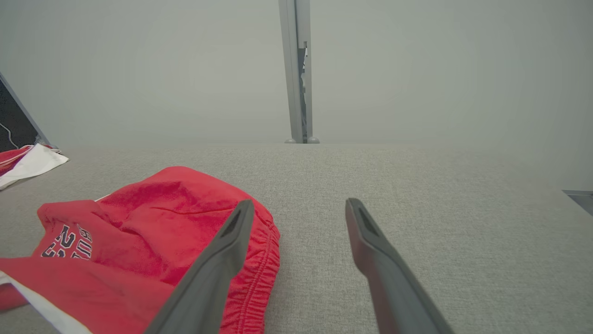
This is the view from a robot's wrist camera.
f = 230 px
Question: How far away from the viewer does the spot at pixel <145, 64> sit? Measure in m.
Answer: 0.65 m

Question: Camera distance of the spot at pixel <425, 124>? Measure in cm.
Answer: 66 cm

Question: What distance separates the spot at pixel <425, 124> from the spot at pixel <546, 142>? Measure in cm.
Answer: 35 cm

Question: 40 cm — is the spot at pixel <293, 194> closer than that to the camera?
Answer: yes

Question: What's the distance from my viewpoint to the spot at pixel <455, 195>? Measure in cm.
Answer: 28 cm

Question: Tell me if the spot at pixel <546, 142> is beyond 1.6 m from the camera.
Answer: no

